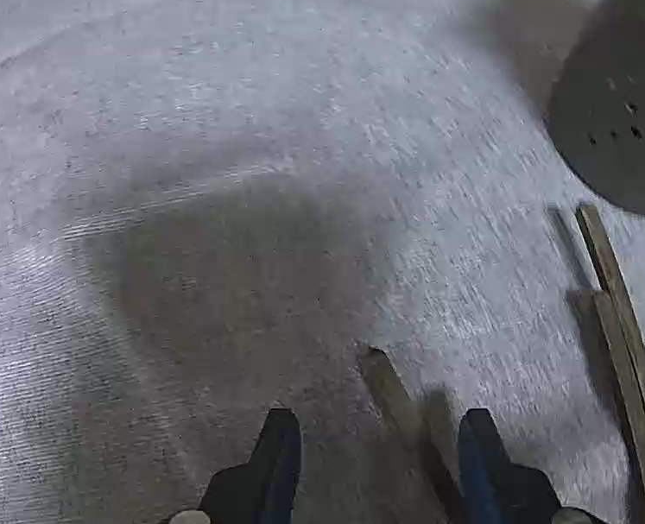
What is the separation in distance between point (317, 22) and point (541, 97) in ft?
0.309

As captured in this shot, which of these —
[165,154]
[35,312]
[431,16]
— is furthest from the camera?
[431,16]

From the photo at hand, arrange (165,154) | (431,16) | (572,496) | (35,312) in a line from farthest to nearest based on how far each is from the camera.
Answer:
(431,16), (165,154), (35,312), (572,496)

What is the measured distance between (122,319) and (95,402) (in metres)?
0.026

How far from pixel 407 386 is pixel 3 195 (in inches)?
6.18

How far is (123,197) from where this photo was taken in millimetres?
168

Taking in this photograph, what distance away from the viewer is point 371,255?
0.158 metres

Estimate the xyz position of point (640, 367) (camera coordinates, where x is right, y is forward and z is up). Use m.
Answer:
(0.092, 0.133, -0.030)

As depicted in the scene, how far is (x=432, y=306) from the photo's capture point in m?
0.151

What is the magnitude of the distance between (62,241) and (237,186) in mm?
62

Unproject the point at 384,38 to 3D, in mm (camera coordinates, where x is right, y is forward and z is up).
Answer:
(23, 197, 89)

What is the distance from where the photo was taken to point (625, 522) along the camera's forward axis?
121 millimetres

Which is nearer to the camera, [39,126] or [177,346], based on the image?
[177,346]

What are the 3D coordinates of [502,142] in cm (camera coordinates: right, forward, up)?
(6.3, 17.6, 4.3)

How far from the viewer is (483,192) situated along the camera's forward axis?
0.547 ft

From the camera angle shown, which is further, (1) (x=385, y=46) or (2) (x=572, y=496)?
(1) (x=385, y=46)

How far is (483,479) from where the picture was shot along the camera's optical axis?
0.092 meters

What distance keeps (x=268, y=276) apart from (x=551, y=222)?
3.63 inches

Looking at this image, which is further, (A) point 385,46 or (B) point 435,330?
(A) point 385,46

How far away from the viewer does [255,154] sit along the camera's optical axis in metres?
0.174

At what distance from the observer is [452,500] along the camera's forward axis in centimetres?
12.9

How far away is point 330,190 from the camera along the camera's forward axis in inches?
6.60
